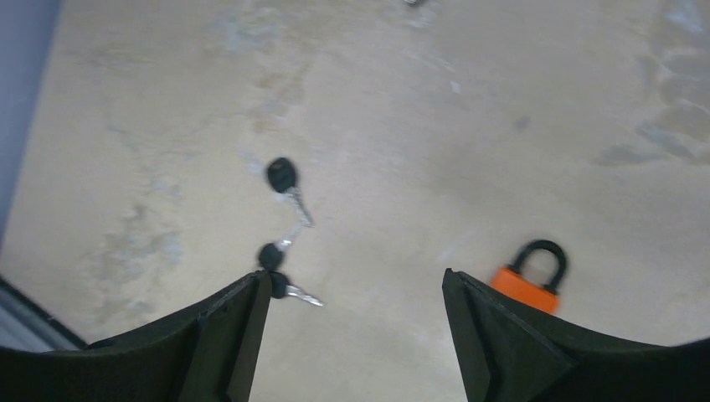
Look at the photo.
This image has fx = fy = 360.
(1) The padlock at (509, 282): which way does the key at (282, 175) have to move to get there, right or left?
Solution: Right
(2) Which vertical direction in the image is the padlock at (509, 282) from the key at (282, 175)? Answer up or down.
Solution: Down
